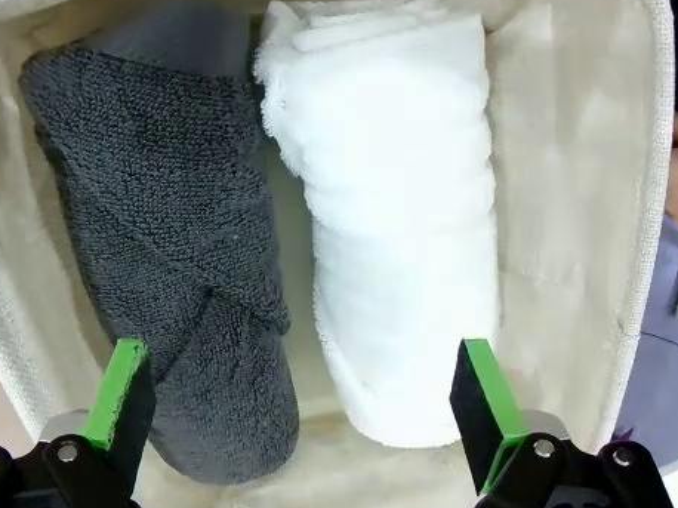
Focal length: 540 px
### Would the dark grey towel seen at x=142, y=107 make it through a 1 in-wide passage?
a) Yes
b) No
b

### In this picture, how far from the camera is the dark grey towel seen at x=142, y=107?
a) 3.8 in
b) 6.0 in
b

